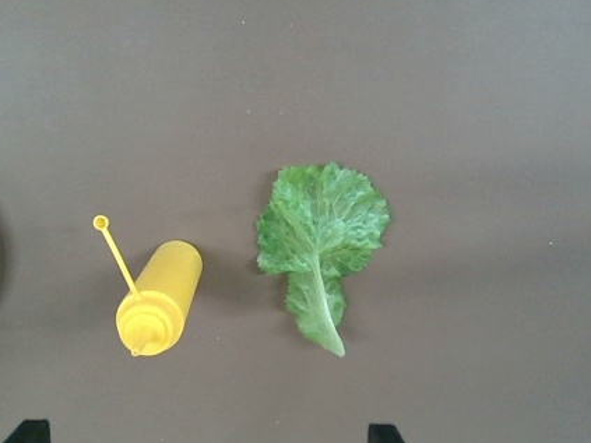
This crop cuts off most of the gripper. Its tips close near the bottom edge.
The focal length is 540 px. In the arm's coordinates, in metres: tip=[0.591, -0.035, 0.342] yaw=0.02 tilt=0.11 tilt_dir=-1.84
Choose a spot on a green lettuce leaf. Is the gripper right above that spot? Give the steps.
Green lettuce leaf: at (320, 238)
Spot straight below the gripper: (245, 222)
Error right in the picture ≈ 0.068 m
Error up in the picture ≈ -0.011 m
Picture right, in the arm's axes = (cos(yaw), sin(yaw)) = (cos(0.02), sin(0.02)) = (1.000, 0.020)
Picture up, in the arm's axes = (-sin(yaw), cos(yaw)) = (-0.020, 1.000)
Move = error right · picture right + error up · picture up = 0.068 · (1.000, 0.020) + (-0.011) · (-0.020, 1.000) = (0.068, -0.010) m
Target = tip + move = (0.591, -0.035) + (0.068, -0.010) = (0.659, -0.045) m
Length of the move = √(0.068² + (-0.010)²) = 0.069 m
Lined up (within 0.02 m)? 0.069 ≥ 0.02, so no
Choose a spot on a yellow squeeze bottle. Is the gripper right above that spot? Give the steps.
Yellow squeeze bottle: at (159, 299)
Spot straight below the gripper: (245, 222)
Error right in the picture ≈ -0.054 m
Error up in the picture ≈ -0.026 m
Picture right, in the arm's axes = (cos(yaw), sin(yaw)) = (cos(0.02), sin(0.02)) = (1.000, 0.020)
Picture up, in the arm's axes = (-sin(yaw), cos(yaw)) = (-0.020, 1.000)
Move = error right · picture right + error up · picture up = -0.054 · (1.000, 0.020) + (-0.026) · (-0.020, 1.000) = (-0.053, -0.027) m
Target = tip + move = (0.591, -0.035) + (-0.053, -0.027) = (0.538, -0.062) m
Length of the move = √((-0.053)² + (-0.027)²) = 0.059 m
Lined up (within 0.02 m)? 0.059 ≥ 0.02, so no
